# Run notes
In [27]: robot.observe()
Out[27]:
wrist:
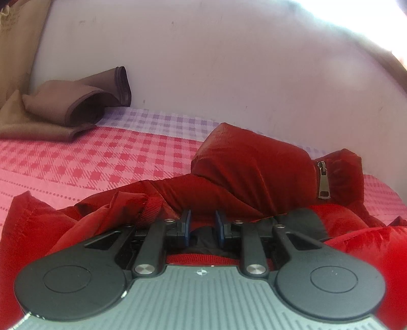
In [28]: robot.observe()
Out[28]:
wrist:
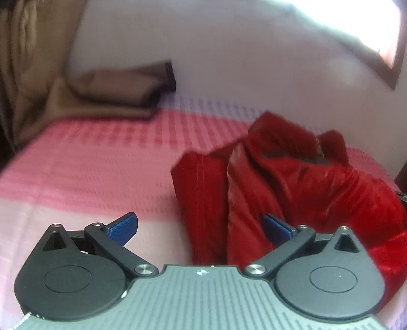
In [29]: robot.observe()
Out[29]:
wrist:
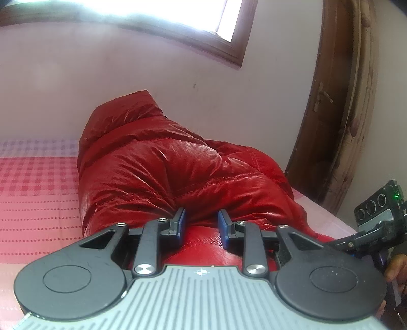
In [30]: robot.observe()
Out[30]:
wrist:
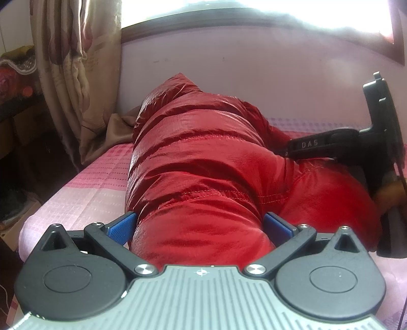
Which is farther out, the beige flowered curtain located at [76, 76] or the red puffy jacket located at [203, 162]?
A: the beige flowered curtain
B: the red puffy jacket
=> A
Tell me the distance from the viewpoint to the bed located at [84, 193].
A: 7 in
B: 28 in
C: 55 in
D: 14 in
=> D
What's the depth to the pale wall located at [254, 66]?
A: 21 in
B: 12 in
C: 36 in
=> A
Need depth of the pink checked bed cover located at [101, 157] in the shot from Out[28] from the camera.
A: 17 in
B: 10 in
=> B
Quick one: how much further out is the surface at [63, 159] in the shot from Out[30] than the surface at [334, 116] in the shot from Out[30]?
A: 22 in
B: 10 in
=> B
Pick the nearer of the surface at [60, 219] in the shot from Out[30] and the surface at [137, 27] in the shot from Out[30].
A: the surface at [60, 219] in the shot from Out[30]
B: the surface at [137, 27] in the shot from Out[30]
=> A
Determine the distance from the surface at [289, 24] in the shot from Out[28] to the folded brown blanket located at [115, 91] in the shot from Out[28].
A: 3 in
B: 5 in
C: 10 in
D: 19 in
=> D
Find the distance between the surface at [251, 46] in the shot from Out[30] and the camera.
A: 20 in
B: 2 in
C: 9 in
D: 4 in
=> A
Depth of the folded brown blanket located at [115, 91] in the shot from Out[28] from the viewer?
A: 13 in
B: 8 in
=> A
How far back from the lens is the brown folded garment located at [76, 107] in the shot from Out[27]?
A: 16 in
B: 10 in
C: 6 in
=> B
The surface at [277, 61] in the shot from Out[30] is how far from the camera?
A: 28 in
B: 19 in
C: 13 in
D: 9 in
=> B
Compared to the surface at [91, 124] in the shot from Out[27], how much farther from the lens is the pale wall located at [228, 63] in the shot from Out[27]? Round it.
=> 2 in.
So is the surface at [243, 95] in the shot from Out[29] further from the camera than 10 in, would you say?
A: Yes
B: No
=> A
